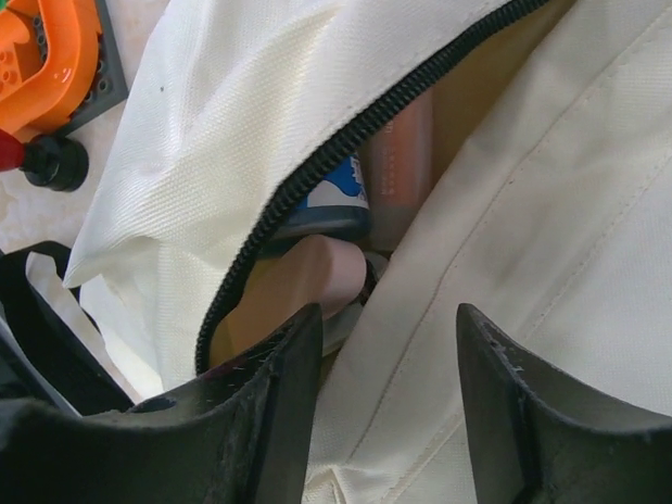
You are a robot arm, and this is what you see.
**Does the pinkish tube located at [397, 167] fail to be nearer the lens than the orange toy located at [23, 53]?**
No

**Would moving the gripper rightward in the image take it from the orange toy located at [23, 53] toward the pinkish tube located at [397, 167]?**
Yes

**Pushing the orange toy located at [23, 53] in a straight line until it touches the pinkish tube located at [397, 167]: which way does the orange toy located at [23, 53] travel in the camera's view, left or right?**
Right

